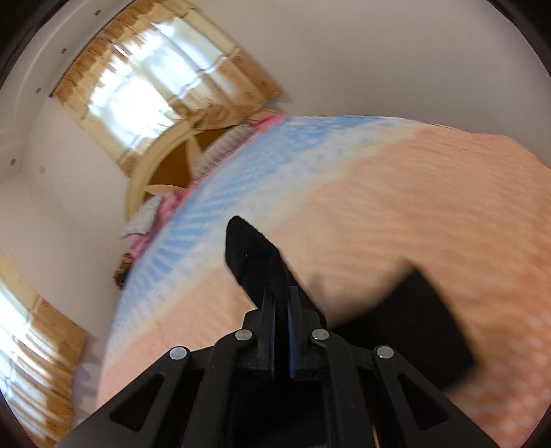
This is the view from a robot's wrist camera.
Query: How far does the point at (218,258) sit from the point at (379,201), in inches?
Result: 14.9
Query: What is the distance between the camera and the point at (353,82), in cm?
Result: 134.0
